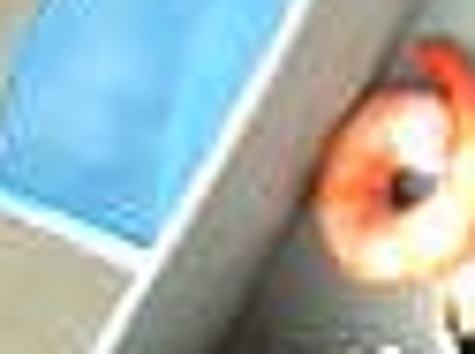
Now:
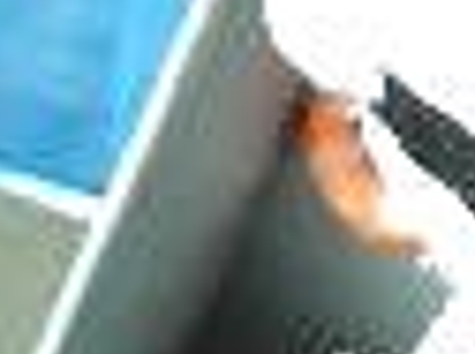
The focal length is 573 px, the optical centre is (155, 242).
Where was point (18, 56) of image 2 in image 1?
[73, 110]
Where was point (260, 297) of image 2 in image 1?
[268, 326]
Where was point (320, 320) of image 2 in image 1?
[320, 344]
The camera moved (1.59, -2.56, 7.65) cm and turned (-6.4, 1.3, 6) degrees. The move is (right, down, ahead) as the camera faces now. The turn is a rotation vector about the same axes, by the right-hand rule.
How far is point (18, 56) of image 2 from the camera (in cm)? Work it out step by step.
In image 1: (73, 110)
Lens distortion: too large to triangulate
Estimated depth ≈ 76.8 cm
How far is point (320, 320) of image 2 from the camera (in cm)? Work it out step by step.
In image 1: (320, 344)
Lens distortion: small
With the camera's turn undone = (320, 344) rotated by (6.4, -1.3, -6) degrees = (310, 262)
Shift in y = 262 - 320 = -58 px
Pixels from centre = 262 - 242 = 20 px
Depth = (focal length · move down - pixels from centre · move ahead) / shift = (573 · (-2.56) - 20 · 7.65) / (-58) = (-1466.88 - 153) / (-58) = -1619.88 / (-58) = 27.9 cm
